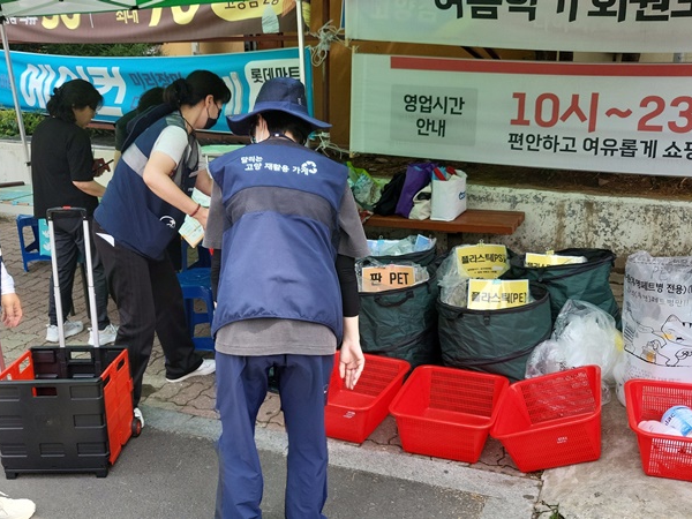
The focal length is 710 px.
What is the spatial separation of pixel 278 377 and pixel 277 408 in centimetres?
159

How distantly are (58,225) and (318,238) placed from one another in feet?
10.0

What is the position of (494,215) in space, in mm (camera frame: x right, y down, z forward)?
(1197, -359, 5815)

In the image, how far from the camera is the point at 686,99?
5.36 meters

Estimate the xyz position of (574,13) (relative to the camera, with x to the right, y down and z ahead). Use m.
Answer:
(1.71, -1.84, 5.39)

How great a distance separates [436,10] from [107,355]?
371cm

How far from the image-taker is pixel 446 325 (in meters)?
4.17

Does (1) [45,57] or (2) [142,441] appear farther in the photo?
(1) [45,57]

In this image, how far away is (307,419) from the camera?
264 cm

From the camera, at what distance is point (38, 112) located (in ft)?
30.2

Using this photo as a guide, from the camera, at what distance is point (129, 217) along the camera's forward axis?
12.3ft

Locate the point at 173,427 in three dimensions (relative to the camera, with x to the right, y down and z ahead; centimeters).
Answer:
(-97, 95, 398)

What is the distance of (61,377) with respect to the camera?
3.64 m

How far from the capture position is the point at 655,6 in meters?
5.24

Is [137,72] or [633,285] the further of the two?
[137,72]

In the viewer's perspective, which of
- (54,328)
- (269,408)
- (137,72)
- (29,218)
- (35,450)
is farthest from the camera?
(137,72)

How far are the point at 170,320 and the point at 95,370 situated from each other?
695mm

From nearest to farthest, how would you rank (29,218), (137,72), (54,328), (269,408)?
1. (269,408)
2. (54,328)
3. (29,218)
4. (137,72)

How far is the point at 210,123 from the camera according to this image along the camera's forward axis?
394 centimetres

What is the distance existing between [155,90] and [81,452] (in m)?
2.64

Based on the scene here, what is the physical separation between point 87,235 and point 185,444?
1.23 m

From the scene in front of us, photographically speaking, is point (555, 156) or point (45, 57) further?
point (45, 57)

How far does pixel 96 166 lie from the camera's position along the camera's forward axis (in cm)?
531
